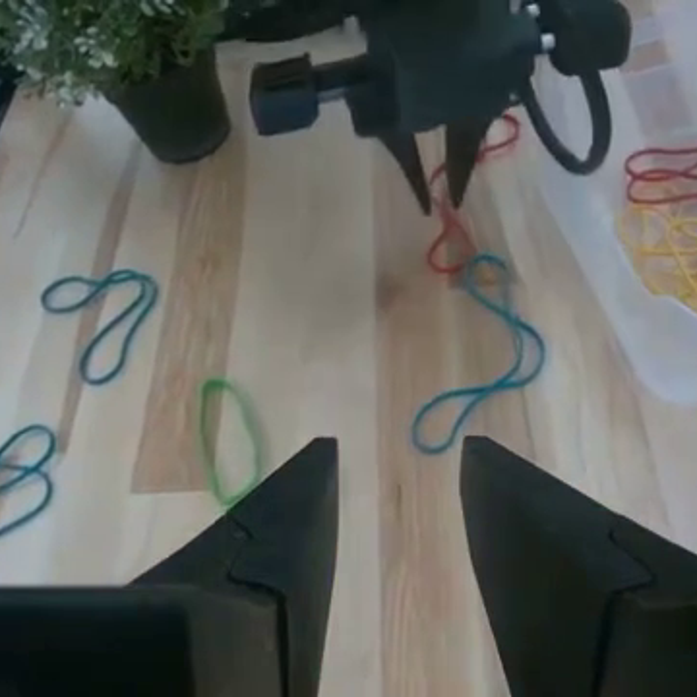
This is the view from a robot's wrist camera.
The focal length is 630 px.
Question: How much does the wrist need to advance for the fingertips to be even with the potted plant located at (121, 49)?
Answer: about 11.1 inches

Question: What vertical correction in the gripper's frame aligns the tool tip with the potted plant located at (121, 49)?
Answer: up: 3.5 inches

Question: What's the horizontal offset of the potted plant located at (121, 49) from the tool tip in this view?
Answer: left: 5.2 inches

